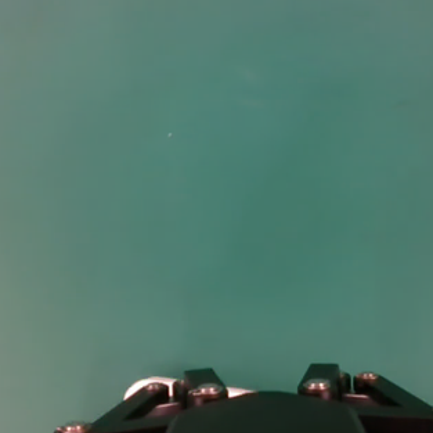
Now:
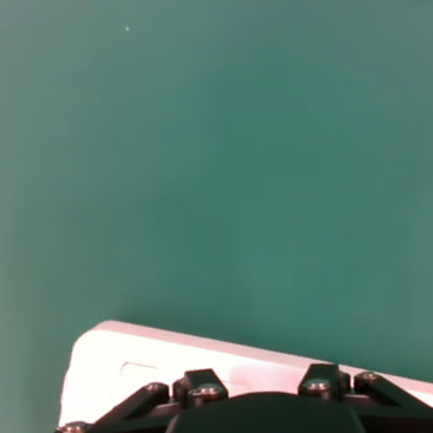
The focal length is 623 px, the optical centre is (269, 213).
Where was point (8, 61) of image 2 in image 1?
[73, 163]
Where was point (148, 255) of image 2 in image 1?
[187, 317]
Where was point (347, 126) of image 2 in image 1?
[352, 202]
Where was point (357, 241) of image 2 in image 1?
[367, 297]
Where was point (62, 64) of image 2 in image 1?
[117, 163]
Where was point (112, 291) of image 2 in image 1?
[156, 350]
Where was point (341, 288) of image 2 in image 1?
[355, 339]
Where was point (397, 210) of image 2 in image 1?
[399, 270]
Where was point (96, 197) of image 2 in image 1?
[142, 269]
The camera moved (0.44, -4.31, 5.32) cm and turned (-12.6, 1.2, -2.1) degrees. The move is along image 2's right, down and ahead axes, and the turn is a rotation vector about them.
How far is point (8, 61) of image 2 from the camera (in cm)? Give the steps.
In image 1: (73, 163)
Lens distortion: small
With the camera's turn undone = (73, 163) rotated by (12.6, -1.2, 2.1) degrees = (54, 11)
Shift in y = 11 - 61 = -50 px
Pixels from centre = 11 - 213 = -202 px
Depth = (focal length · move down - pixels from centre · move ahead) / shift = (623 · (-4.31) - (-202) · 5.32) / (-50) = (-2685.13 - (-1074.64)) / (-50) = -1610.49 / (-50) = 32.2 cm
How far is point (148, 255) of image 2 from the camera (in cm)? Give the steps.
In image 1: (187, 317)
Lens distortion: small
With the camera's turn undone = (187, 317) rotated by (12.6, -1.2, 2.1) degrees = (173, 176)
Shift in y = 176 - 255 = -79 px
Pixels from centre = 176 - 213 = -37 px
Depth = (focal length · move down - pixels from centre · move ahead) / shift = (623 · (-4.31) - (-37) · 5.32) / (-79) = (-2685.13 - (-196.84)) / (-79) = -2488.29 / (-79) = 31.5 cm
